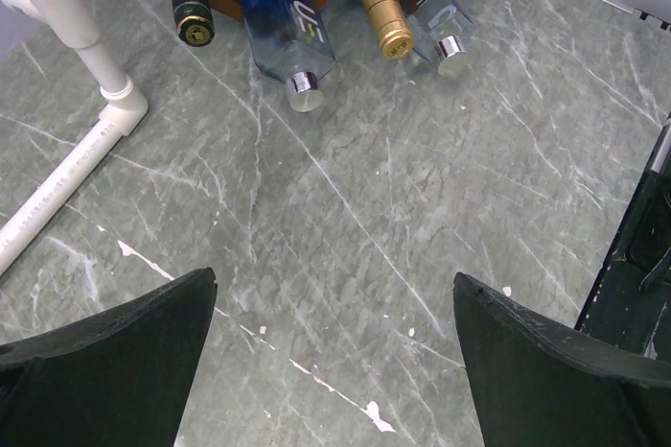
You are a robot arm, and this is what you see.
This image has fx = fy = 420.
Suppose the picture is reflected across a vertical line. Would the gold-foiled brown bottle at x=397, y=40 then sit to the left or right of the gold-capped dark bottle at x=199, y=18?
left
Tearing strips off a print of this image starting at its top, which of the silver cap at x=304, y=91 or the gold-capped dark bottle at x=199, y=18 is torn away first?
the gold-capped dark bottle
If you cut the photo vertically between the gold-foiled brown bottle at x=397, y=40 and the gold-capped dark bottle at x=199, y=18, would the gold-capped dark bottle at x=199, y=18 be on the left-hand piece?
yes
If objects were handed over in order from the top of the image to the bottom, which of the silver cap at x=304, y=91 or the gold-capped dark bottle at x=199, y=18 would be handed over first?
the gold-capped dark bottle
